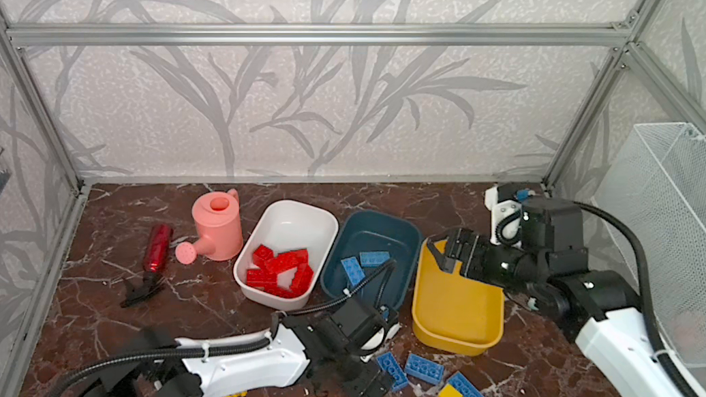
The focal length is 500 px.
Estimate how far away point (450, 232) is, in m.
0.705
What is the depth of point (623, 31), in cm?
95.0
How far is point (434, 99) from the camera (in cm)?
111.0
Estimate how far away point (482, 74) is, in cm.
105.7
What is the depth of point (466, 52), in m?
1.021
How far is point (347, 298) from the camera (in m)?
0.703
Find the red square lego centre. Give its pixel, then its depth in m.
(262, 256), 1.039 m
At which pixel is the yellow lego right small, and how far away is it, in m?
(448, 396), 0.869 m
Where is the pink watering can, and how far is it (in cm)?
(218, 216), 101.3 cm
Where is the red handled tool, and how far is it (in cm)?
(159, 240), 106.1 cm
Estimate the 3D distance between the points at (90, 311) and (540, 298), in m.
0.816
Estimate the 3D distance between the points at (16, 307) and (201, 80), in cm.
60.7
